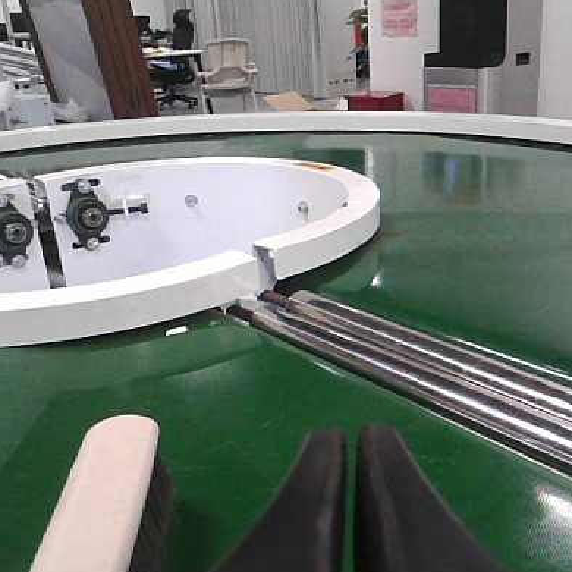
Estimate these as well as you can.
Query: If someone wants the gripper to touch the rollers seen at x=540, y=398, which way, left or right, should they move it in the camera's view?
Result: right
Query: If the photo were rotated 90 degrees clockwise, which would be further left: the rollers seen at x=540, y=398 or the broom seen at x=78, y=546?
Result: the broom
Query: If the broom seen at x=78, y=546 drifted to the left in the image, would it gain clearance from the rollers seen at x=540, y=398?
Result: yes
